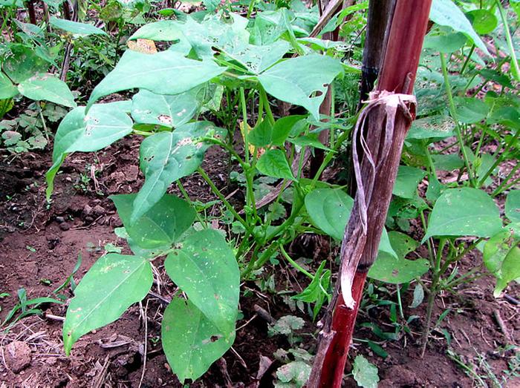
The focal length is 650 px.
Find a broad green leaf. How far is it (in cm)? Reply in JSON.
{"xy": [155, 73], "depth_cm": 55.6}
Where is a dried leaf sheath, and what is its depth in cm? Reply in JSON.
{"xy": [367, 175], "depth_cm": 53.7}
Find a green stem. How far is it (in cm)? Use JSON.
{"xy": [454, 116], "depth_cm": 73.1}
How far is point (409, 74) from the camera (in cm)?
51.4
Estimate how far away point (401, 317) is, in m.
0.89
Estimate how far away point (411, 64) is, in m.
0.51
